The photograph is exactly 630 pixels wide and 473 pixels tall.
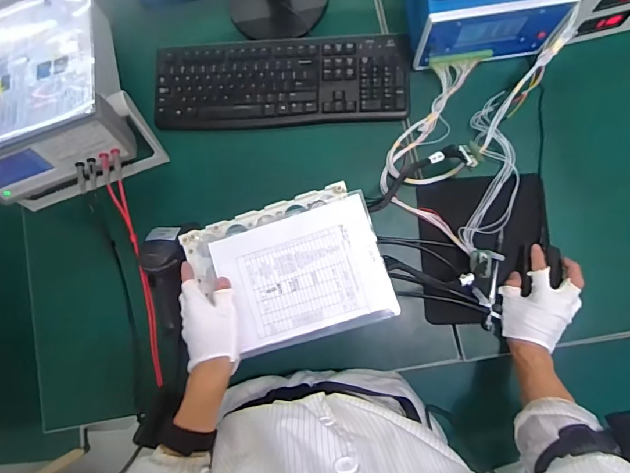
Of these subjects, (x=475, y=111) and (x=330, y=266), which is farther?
(x=475, y=111)

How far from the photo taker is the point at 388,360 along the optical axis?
70.5 centimetres

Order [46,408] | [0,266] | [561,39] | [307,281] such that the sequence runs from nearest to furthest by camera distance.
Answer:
[307,281]
[561,39]
[46,408]
[0,266]

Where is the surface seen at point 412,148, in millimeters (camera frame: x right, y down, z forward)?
(161, -146, 738)

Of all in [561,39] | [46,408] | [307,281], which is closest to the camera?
[307,281]

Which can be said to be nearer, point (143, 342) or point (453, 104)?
point (143, 342)

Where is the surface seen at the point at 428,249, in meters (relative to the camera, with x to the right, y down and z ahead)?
(0.185, 0.021, 0.720)

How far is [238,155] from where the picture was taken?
777 mm

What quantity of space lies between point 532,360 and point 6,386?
1.48m

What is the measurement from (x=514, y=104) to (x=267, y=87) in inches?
16.41

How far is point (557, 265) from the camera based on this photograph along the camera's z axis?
678mm

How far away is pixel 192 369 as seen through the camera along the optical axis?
1.667 ft

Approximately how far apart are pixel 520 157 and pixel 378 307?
0.38 meters

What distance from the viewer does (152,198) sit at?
30.11 inches

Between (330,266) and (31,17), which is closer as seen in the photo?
(330,266)

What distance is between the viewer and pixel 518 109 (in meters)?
0.75

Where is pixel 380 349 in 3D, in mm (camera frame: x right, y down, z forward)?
(107, 184, 714)

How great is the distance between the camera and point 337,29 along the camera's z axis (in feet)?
2.60

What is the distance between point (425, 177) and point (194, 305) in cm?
42.8

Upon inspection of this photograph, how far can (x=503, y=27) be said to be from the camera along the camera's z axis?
67.1 centimetres

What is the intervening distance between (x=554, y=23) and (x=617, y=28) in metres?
0.16

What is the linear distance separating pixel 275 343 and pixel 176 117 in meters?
0.45

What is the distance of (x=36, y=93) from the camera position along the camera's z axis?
0.62 meters
